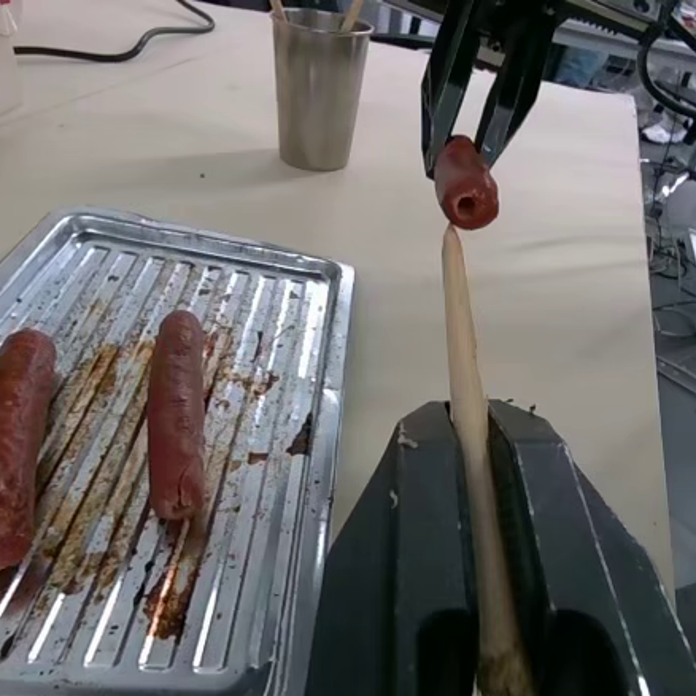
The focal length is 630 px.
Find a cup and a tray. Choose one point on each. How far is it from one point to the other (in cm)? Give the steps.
Cup: at (318, 59), depth ≈ 37.0 cm
Tray: at (145, 636), depth ≈ 15.6 cm
Offset across the image ≈ 25.9 cm
Depth offset = 37.0 − 15.6 = 21.4 cm
Straight-line distance = √(offset across the image² + depth offset²) = √(25.9² + 21.4²) = 33.6 cm
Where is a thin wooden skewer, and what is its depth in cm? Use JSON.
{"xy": [502, 676], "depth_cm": 6.2}
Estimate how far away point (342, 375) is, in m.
0.237
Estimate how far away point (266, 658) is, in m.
0.155
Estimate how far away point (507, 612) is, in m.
0.065
